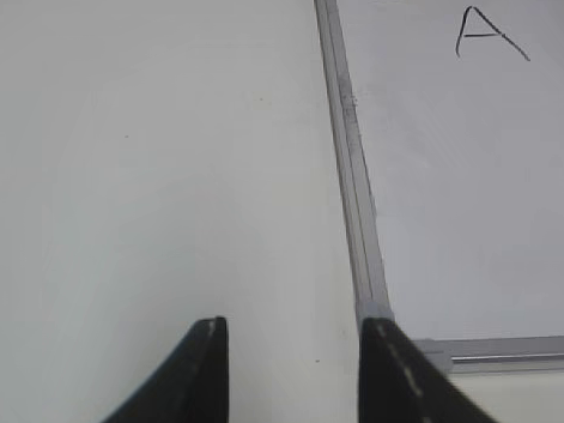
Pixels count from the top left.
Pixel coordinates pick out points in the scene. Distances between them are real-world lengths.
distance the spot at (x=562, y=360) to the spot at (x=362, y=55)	29.8 centimetres
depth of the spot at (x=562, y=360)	35.3 centimetres
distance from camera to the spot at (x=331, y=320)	37.5 centimetres
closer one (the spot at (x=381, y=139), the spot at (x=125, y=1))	the spot at (x=381, y=139)
